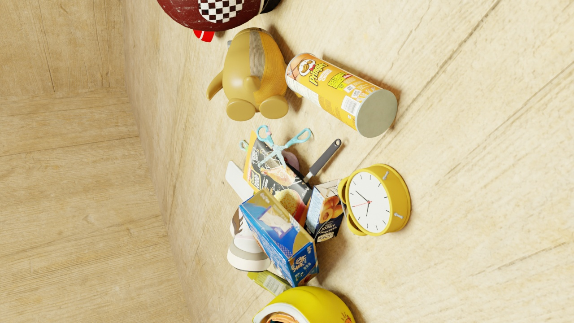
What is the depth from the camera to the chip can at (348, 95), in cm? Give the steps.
Edges: (285, 70), (393, 121)
Actual size parallel to the image plane ≈ 19.7 cm
Size in the image = √((393 − 285)² + (121 − 70)²) = 119 px
Focal length ≈ 410 px
Distance = focal length × actual size / size in the image = 410 × 19.7 / 119 = 67.9 cm
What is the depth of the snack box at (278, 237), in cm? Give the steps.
Edges: (250, 198), (313, 277)
Actual size parallel to the image plane ≈ 21.0 cm
Size in the image = √((313 − 250)² + (277 − 198)²) = 101 px
Distance = focal length × actual size / size in the image = 410 × 21.0 / 101 = 85.2 cm
